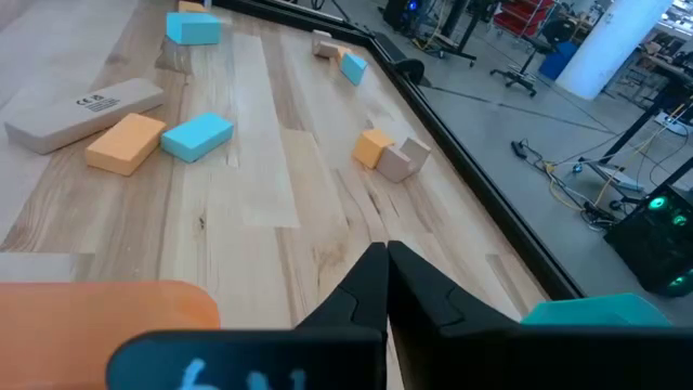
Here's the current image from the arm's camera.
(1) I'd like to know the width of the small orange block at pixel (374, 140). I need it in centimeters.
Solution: 4.1 centimeters
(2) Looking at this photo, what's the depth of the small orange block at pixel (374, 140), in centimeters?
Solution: 37.5 centimeters
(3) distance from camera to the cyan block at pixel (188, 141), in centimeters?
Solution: 29.1 centimeters
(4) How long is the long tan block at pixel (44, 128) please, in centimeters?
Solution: 12.1 centimeters
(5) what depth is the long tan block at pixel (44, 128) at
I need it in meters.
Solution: 0.252 meters
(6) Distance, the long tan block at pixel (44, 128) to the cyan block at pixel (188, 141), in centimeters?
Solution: 9.6 centimeters
